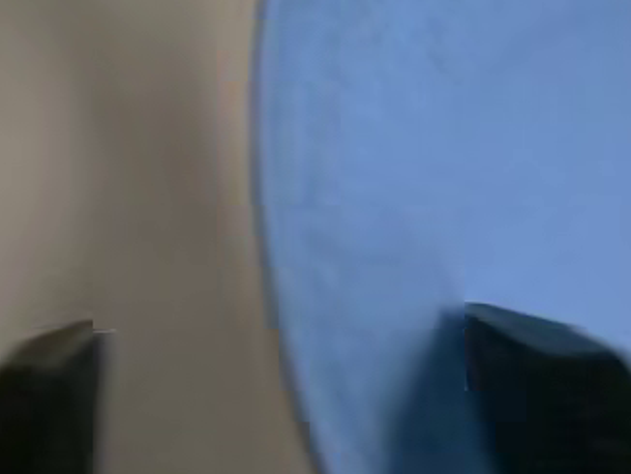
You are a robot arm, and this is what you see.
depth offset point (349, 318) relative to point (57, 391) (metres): 0.023
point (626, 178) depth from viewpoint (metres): 0.140
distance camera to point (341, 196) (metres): 0.104
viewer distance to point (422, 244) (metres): 0.114
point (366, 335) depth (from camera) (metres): 0.098
